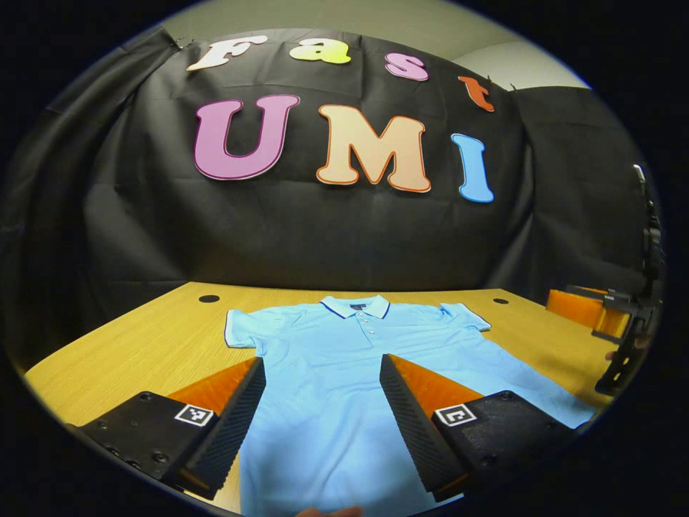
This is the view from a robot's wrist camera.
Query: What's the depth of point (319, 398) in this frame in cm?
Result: 21.0 cm.
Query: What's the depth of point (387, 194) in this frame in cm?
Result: 61.5 cm.
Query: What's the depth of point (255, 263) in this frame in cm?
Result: 60.9 cm.
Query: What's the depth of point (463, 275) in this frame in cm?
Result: 70.6 cm.
